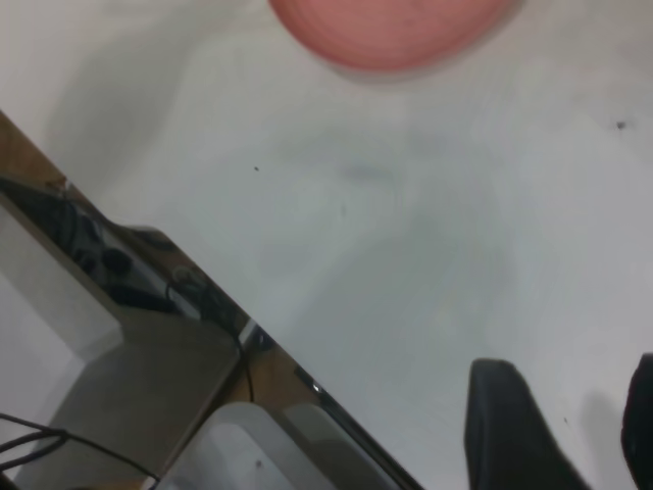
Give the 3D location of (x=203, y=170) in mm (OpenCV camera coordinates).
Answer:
(-94, -63, 497)

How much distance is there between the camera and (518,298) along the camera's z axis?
372 mm

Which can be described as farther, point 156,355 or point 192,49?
point 156,355

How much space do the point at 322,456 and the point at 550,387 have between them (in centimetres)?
48.5

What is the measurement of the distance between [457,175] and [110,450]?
39.97 inches

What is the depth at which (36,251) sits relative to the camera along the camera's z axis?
3.851 ft

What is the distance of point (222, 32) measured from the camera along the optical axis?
0.519m

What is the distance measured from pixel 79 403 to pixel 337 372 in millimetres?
784

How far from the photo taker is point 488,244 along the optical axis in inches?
15.23

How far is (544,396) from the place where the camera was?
35.5cm

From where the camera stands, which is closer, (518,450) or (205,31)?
(518,450)

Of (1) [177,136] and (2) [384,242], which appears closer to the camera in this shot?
(2) [384,242]

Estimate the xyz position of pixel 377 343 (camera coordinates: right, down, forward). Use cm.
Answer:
(3.6, 6.1, 40.4)

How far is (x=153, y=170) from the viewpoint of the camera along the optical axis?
1.708 ft

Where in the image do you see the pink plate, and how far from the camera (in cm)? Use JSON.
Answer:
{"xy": [393, 32], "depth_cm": 44.8}

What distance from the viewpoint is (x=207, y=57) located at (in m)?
0.520

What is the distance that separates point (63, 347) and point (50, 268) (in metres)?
0.178

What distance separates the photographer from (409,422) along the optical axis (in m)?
0.384
